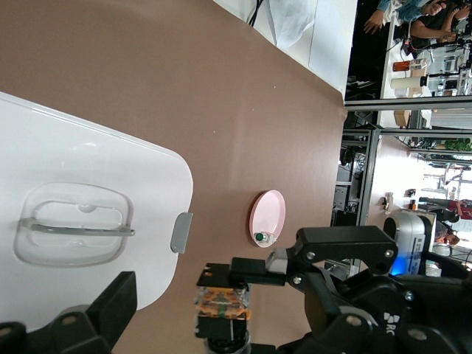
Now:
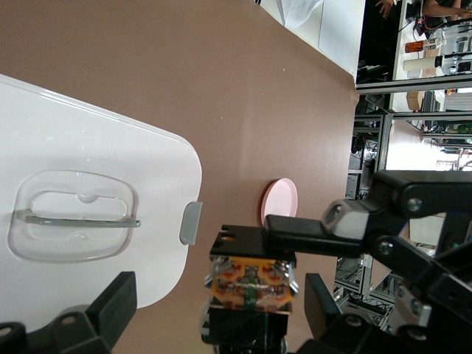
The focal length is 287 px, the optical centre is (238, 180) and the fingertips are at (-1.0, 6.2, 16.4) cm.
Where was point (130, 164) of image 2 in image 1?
[127, 177]
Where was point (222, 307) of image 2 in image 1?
[205, 316]
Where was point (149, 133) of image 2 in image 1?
[144, 148]
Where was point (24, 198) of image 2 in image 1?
[30, 207]
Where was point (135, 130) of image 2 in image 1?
[132, 146]
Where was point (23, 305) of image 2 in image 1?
[25, 306]
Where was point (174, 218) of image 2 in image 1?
[166, 228]
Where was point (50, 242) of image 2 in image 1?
[51, 248]
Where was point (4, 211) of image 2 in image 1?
[11, 219]
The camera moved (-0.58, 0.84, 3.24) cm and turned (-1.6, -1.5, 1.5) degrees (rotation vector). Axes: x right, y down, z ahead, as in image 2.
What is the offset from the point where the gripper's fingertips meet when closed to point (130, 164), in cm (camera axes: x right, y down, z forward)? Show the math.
Match in image 1: (127, 177)
Lens distortion: small
Corrected for the turn = (127, 177) rotated by (1.6, 1.5, -1.5) degrees = (135, 172)
Parallax in y = 172 - 164 = 8 px, too small to triangulate
Depth by eye ~ 33.9 cm
Right of the camera = (x - centre x) * depth / focal length = (130 - 238) * 33.9 / 287 = -12.8 cm
Down from the camera = (y - centre y) * depth / focal length = (164 - 180) * 33.9 / 287 = -1.9 cm
Offset = (right, down, depth) - fingertips = (-12.8, -1.9, 33.9) - (-1.0, 6.2, 16.4) = (-11.8, -8.1, 17.5) cm
If I closed now, would that point be between the fingertips? no
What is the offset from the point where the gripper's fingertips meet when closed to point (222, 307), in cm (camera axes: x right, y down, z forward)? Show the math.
Match in image 1: (205, 316)
Lens distortion: small
Corrected for the turn = (205, 316) rotated by (1.6, 1.5, -1.5) degrees = (216, 307)
Parallax in x = 216 - 222 = -6 px, too small to triangulate
Depth by eye ~ 17.4 cm
Right of the camera = (x - centre x) * depth / focal length = (222 - 238) * 17.4 / 287 = -1.0 cm
Down from the camera = (y - centre y) * depth / focal length = (307 - 180) * 17.4 / 287 = 7.7 cm
Offset = (right, down, depth) - fingertips = (-1.0, 7.7, 17.4) - (-1.0, 6.2, 16.4) = (0.0, 1.5, 1.0) cm
If I closed now, would that point be between the fingertips? maybe
